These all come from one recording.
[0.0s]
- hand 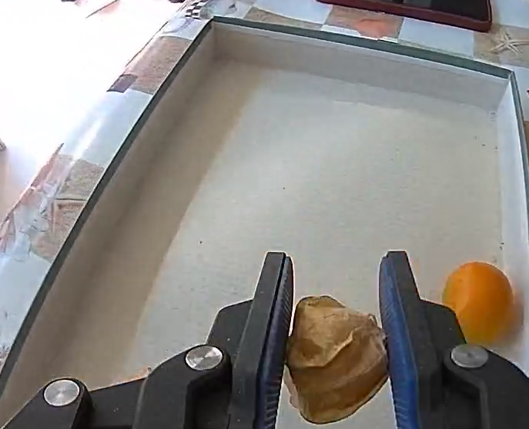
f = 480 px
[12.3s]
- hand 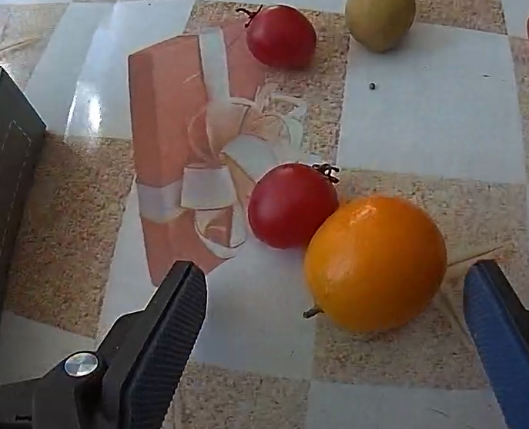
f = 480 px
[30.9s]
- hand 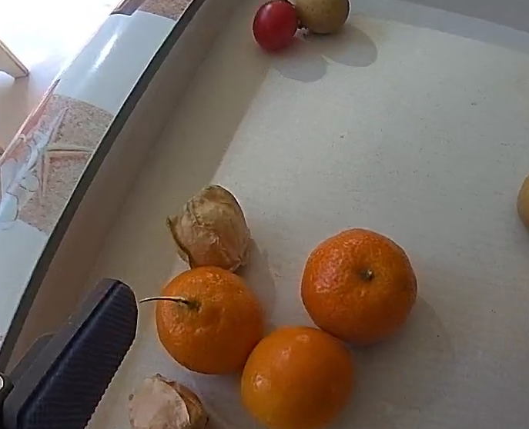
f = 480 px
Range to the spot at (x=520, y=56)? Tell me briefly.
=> 21.1cm, roughly.
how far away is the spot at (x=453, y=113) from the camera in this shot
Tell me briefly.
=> I'd say 20.1cm.
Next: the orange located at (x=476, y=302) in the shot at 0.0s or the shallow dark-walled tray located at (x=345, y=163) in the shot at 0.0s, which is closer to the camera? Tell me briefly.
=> the orange
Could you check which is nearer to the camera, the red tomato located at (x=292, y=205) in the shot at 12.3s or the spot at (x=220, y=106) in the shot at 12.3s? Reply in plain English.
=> Closer: the red tomato located at (x=292, y=205) in the shot at 12.3s
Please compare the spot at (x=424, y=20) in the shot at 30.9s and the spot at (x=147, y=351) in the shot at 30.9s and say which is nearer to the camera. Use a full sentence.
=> The spot at (x=147, y=351) in the shot at 30.9s is nearer the lens.
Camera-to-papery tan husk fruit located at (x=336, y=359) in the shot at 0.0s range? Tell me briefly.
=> 9.8cm.
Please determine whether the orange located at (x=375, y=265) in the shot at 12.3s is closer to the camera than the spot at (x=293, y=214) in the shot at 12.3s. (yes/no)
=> yes
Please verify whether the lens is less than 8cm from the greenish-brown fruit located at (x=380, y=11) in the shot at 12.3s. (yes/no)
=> no
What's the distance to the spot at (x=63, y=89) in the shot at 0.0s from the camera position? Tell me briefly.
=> Maybe 118.2cm.
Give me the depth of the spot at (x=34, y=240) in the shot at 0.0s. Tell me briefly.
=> About 24.1cm.
